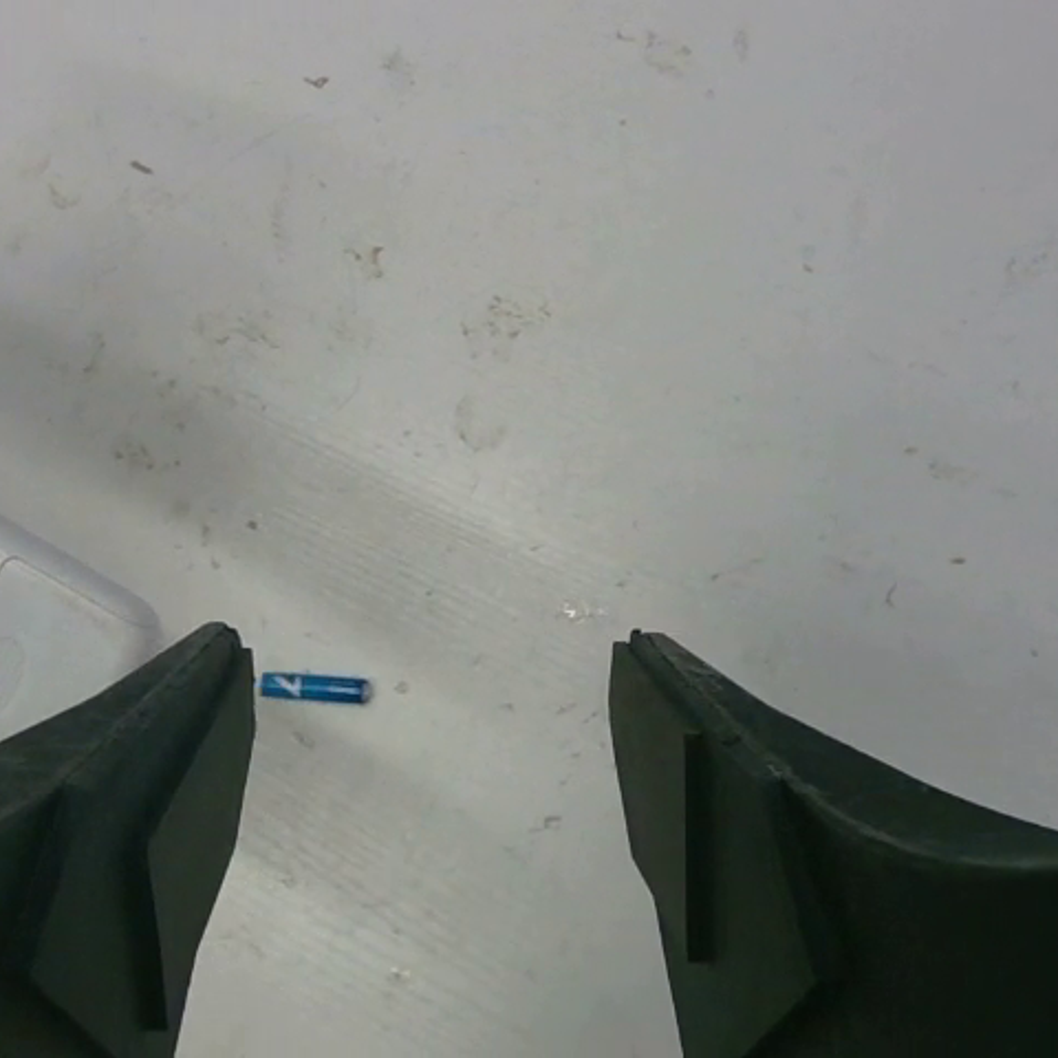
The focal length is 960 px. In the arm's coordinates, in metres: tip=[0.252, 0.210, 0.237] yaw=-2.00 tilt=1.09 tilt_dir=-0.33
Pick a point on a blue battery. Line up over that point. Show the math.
Blue battery: at (283, 684)
Spot straight below the gripper: (541, 696)
Offset right in the picture ≈ -0.101 m
Offset up in the picture ≈ 0.004 m
Picture right, in the arm's axes = (cos(yaw), sin(yaw)) = (cos(-2.00), sin(-2.00)) = (-0.416, -0.909)
Picture up, in the arm's axes = (-sin(yaw), cos(yaw)) = (0.909, -0.416)
Move = offset right × picture right + offset up × picture up = -0.101 × (-0.416, -0.909) + 0.004 × (0.909, -0.416) = (0.046, 0.090) m
New position = tip + move = (0.252, 0.210) + (0.046, 0.090) = (0.298, 0.300) m
Length of the move = √(0.046² + 0.090²) = 0.101 m
Already lined up (within 0.02 m)? 0.101 ≥ 0.02, so no
